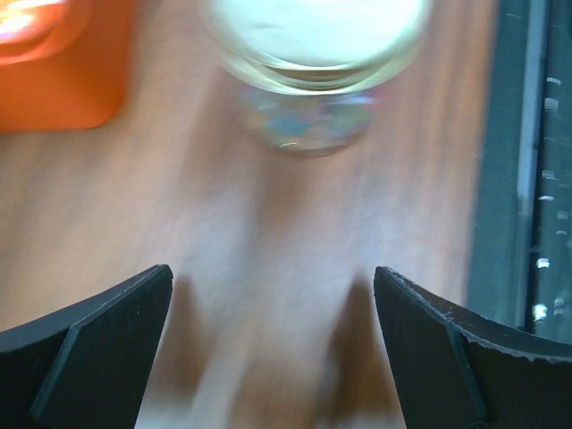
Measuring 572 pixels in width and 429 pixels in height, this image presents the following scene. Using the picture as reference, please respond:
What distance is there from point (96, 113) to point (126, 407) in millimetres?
138

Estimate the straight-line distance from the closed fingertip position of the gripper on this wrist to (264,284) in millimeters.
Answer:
18

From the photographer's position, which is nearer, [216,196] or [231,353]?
[231,353]

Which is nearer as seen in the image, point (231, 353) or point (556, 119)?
point (231, 353)

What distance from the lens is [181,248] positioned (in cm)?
16.8

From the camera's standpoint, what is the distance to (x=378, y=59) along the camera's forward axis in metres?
0.121

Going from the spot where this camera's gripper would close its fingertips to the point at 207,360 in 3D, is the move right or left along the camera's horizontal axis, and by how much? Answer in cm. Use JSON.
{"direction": "left", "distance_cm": 2.9}

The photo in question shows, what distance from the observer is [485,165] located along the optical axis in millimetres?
184

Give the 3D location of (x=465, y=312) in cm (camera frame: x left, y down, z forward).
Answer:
(-4.8, 2.6, 9.6)

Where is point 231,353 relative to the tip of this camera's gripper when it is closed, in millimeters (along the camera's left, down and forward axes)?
(19, 36, 7)

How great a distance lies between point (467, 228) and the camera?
0.173m

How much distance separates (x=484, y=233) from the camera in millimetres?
173

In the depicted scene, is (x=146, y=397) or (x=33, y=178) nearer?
(x=146, y=397)

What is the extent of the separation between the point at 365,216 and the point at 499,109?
4.04 inches

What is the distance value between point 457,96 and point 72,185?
0.212 m

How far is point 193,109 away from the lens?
18.8cm

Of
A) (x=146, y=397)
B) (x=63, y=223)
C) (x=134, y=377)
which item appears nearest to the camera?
(x=134, y=377)

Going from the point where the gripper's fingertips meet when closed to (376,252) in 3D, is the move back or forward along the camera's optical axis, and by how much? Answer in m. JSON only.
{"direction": "forward", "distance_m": 0.021}

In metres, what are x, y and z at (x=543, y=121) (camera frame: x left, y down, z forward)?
(-0.139, -0.053, 0.190)

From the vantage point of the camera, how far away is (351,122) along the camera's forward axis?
17.3 centimetres

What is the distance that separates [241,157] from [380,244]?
83mm

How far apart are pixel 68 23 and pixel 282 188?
0.113m

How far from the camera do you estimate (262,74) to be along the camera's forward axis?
12.4 cm

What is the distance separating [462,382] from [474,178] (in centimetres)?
13.3

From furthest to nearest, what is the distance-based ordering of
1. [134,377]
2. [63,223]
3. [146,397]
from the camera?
[63,223]
[146,397]
[134,377]

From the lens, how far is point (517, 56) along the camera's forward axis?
0.677 feet

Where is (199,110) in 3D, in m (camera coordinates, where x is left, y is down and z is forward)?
(0.050, -0.058, 0.188)
